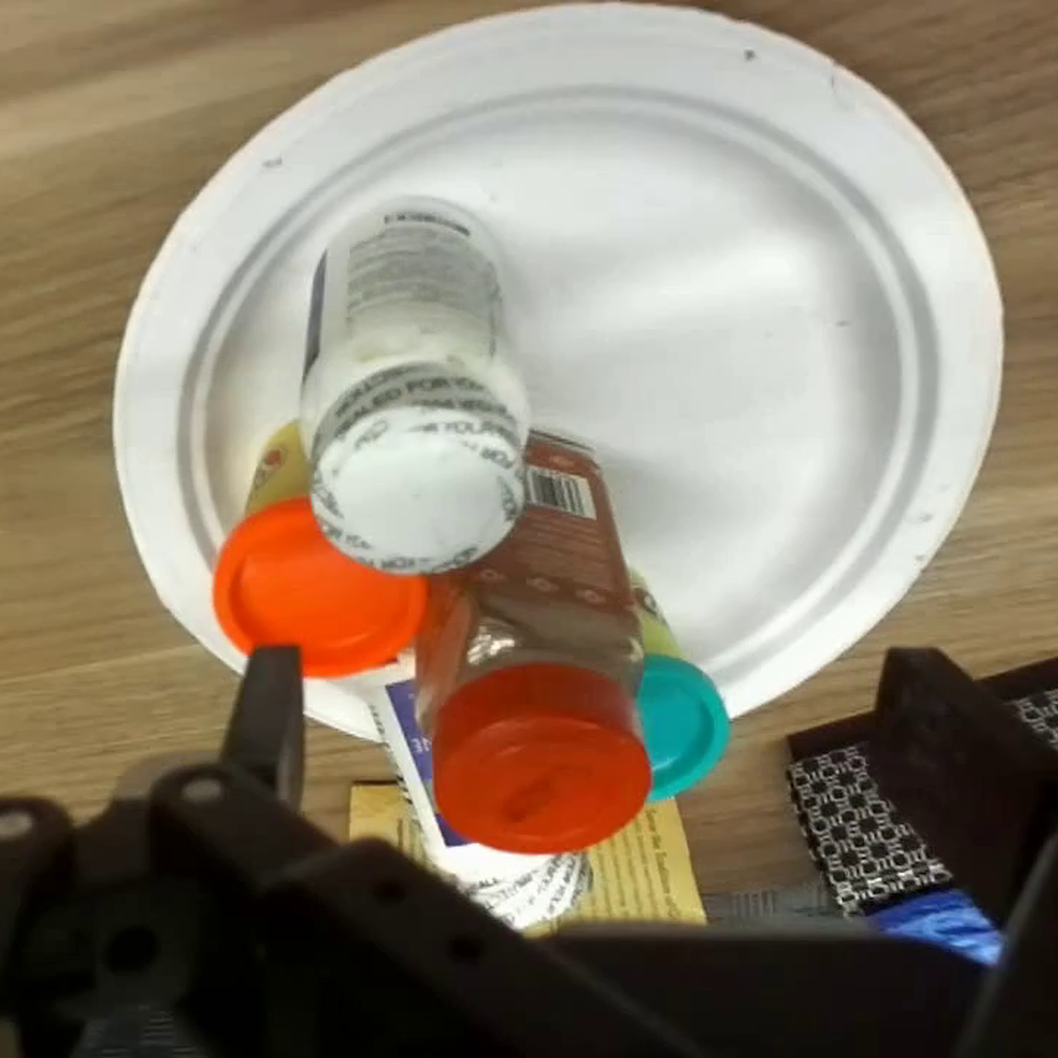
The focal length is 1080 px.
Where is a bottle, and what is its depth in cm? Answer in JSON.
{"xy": [415, 401], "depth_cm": 19.0}
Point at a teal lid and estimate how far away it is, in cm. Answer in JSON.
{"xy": [682, 707], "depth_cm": 27.7}
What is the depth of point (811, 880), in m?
0.408
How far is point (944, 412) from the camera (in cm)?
26.4
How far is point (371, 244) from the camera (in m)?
0.229
